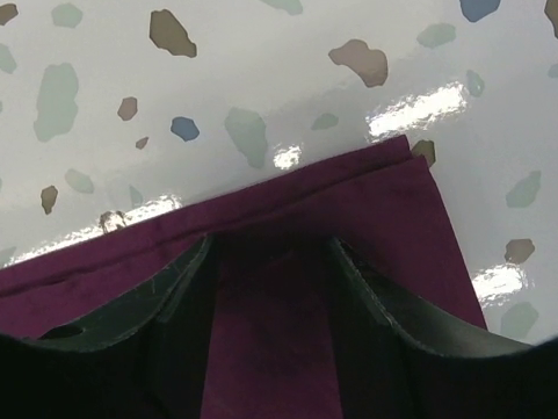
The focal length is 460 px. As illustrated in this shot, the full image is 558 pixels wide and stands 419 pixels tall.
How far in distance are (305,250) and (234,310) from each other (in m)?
0.032

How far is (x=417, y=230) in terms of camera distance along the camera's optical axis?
0.488 ft

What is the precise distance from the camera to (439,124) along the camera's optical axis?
144 millimetres

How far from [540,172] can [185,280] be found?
0.377ft

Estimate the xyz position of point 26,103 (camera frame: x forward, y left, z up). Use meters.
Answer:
(0.155, 0.088, 0.037)

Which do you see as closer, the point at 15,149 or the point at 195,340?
the point at 195,340

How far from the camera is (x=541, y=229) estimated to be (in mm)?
147

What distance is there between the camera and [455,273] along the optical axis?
150mm

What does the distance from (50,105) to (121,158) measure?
0.031 meters

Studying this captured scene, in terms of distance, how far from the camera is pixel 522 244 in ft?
0.486

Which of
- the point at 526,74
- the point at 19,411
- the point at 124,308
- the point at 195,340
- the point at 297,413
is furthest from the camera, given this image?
the point at 297,413

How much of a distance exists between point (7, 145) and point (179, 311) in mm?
110

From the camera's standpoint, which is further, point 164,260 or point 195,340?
point 164,260

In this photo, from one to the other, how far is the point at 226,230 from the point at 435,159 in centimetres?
7.2

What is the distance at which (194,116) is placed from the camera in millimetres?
151

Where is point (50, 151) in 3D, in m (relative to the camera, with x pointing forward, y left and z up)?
(0.157, 0.080, 0.020)

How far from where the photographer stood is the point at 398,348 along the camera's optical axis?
64 millimetres

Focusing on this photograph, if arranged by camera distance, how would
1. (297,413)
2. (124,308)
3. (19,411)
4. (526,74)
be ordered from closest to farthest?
1. (19,411)
2. (124,308)
3. (526,74)
4. (297,413)

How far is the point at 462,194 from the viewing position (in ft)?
0.483

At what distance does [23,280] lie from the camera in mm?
162

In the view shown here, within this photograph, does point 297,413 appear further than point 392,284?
Yes

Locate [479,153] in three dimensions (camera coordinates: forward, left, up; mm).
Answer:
(145, -64, 18)
